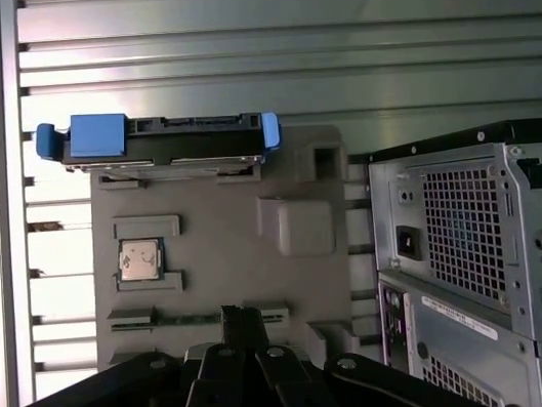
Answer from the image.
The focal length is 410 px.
- Is the small square silver processor chip more than 1.5 cm in width?
- yes
- Tell me how far into the scene the small square silver processor chip sits, measured from the camera.
- 33.3 cm
